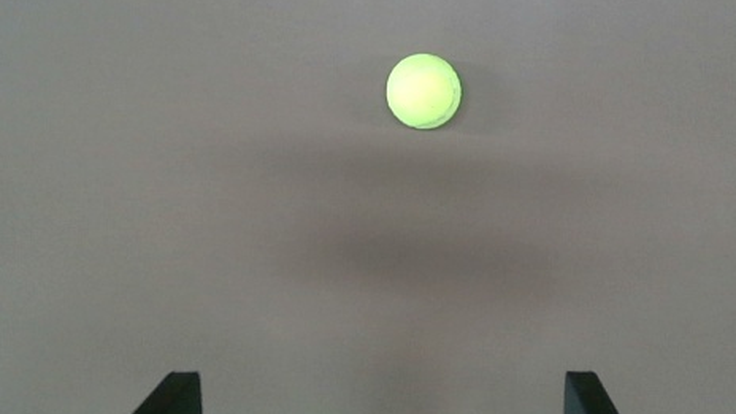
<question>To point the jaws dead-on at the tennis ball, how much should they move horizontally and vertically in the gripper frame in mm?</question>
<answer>right: 10 millimeters; up: 84 millimeters</answer>
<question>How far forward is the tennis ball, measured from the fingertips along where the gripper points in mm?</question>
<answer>367 millimeters</answer>
